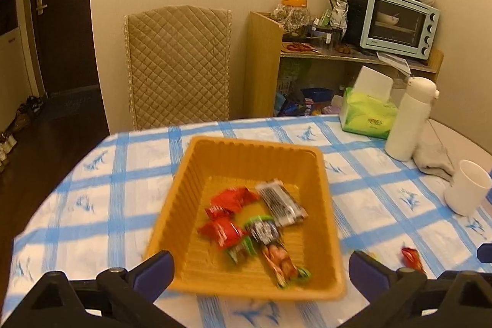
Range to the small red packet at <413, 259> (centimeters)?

36.6 cm.

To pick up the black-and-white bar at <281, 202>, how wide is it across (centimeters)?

3.9 cm.

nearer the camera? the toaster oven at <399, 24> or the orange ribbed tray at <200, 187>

The orange ribbed tray.

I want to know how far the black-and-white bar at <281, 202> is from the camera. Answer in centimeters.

42.2 cm.

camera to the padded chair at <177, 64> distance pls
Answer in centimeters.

104.9 cm.

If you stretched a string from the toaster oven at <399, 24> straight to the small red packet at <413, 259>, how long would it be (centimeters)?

122.1 cm.

